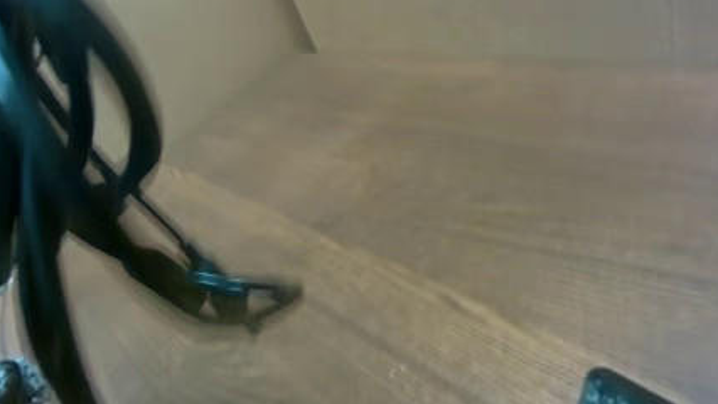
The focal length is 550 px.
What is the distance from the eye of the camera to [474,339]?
0.454 meters

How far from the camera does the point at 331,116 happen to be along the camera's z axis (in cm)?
86.5

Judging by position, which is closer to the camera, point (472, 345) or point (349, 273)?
point (472, 345)

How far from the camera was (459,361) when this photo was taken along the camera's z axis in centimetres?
44.4

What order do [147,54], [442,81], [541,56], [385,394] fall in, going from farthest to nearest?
[147,54] → [442,81] → [541,56] → [385,394]

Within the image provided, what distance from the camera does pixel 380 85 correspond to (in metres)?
0.883

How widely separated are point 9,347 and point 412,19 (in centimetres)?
75.7

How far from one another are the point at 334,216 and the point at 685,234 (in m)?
0.351

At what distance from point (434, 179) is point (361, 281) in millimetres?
159

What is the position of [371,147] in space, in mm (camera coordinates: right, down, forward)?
(16, -74, 743)

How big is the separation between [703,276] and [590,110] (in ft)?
0.849

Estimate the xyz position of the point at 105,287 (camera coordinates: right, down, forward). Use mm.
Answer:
(-350, 118, 732)

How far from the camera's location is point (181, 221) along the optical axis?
79.2 centimetres

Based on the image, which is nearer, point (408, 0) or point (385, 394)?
point (385, 394)

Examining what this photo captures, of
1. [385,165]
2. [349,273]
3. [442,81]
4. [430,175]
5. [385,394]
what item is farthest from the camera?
[442,81]

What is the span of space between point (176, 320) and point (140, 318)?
61mm

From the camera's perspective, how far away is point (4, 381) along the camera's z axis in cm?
7.9

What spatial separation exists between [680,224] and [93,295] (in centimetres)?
68.8

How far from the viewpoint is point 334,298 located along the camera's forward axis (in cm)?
54.9

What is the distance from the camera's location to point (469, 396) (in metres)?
0.418

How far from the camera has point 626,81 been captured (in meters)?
0.642

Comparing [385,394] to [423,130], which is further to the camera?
[423,130]

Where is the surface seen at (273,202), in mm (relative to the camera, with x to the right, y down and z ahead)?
(-115, 1, 731)
